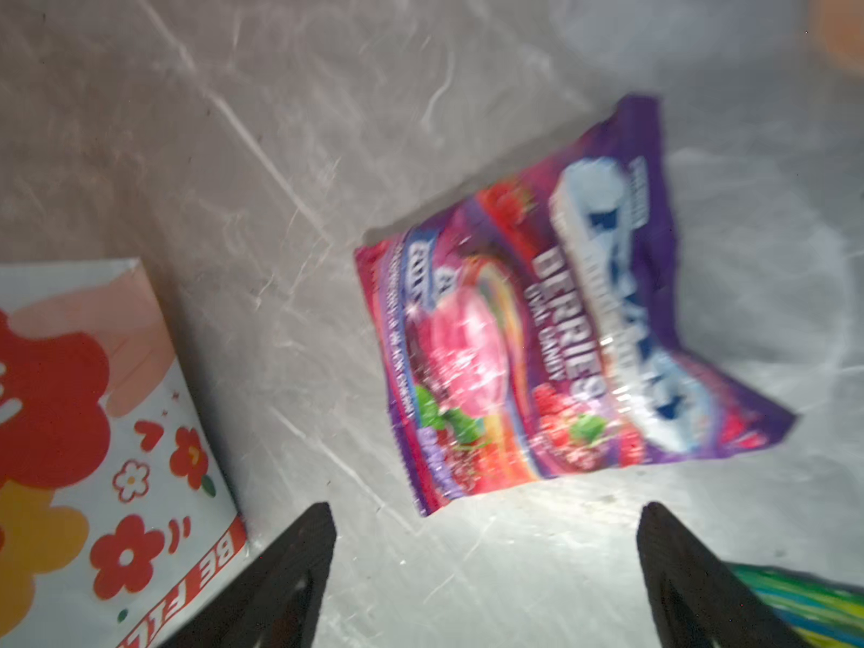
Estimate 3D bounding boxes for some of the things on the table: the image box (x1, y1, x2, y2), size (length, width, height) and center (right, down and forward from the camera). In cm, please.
purple candy bag: [355, 96, 795, 515], [15.4, 12.1, 3.8], [3.9, 0.4, 15.6] cm

